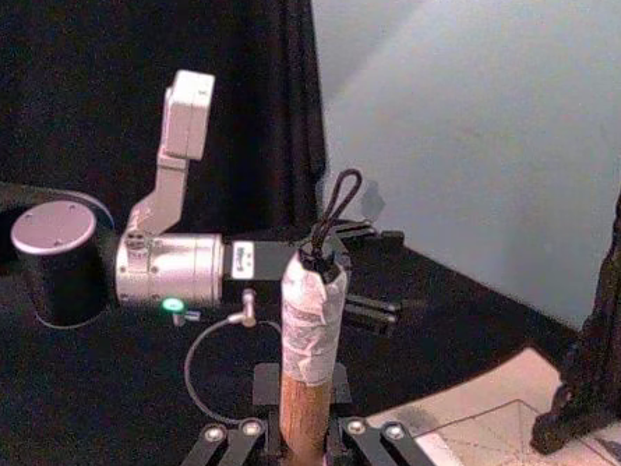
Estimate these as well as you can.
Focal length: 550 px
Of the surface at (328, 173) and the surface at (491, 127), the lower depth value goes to the surface at (491, 127).
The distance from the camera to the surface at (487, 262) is sixty-nine centimetres.
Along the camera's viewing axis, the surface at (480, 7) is sixty-two centimetres out.
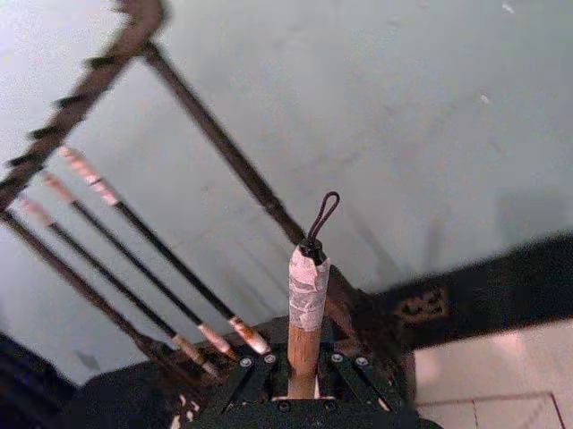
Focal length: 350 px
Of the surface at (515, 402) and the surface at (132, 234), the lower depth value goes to the surface at (515, 402).
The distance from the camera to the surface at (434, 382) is twenty-nine centimetres.
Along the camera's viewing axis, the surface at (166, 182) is forty-two centimetres out.
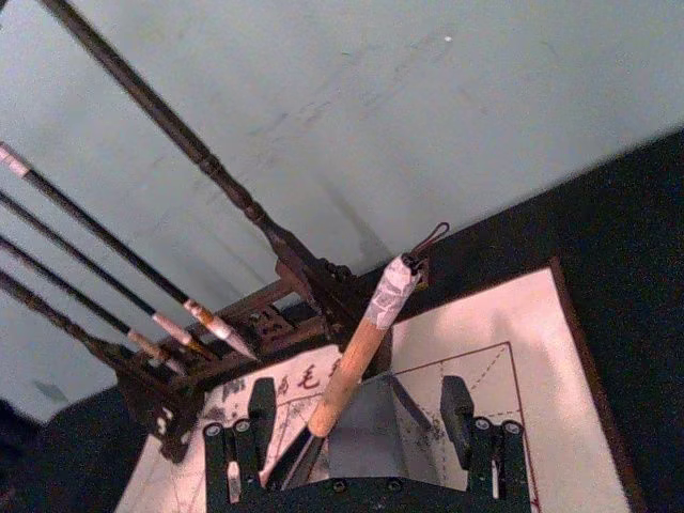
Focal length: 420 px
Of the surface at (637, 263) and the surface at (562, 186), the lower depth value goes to the surface at (637, 263).
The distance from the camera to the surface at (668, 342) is twenty-two centimetres.
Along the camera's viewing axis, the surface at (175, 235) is forty-seven centimetres out.
